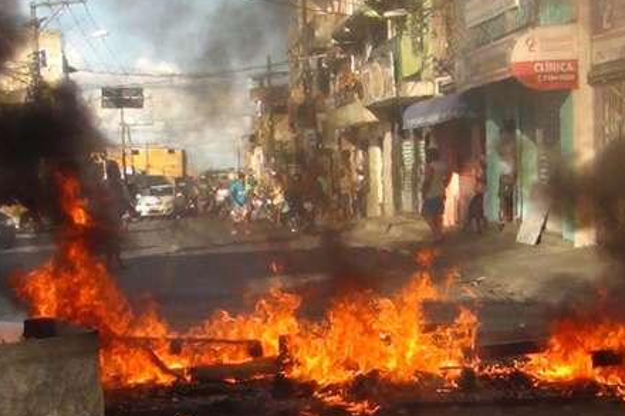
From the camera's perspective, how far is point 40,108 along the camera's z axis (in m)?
8.11

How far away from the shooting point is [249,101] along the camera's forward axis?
16.5m

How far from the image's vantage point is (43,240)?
28.1 feet

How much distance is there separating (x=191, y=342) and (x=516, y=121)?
14.1 metres

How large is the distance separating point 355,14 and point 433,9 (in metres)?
6.08

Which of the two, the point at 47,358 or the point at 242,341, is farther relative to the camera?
the point at 242,341

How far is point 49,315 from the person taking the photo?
25.3 ft

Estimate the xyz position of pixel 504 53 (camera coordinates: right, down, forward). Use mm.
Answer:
(3436, -2763, 17430)

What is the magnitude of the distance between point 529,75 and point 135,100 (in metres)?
7.13

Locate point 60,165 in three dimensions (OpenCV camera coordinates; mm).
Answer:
(-2195, -374, 8127)

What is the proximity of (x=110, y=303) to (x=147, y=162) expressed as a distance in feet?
141

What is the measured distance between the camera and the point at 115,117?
34.5 feet

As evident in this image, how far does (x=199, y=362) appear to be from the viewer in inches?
275

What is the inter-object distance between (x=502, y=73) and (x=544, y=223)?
295cm

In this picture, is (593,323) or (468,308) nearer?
(593,323)

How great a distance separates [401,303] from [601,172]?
13.2 feet

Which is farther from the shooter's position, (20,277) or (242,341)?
(20,277)

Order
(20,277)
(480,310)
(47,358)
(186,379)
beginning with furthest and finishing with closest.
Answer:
(480,310) > (20,277) > (186,379) > (47,358)

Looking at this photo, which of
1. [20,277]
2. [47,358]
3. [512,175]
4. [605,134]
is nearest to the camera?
[47,358]

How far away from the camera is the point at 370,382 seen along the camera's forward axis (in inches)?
255

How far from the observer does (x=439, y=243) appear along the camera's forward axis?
61.2 ft

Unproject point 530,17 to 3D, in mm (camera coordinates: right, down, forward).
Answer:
(3821, -3336, 17180)

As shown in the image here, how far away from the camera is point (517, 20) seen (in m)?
17.8
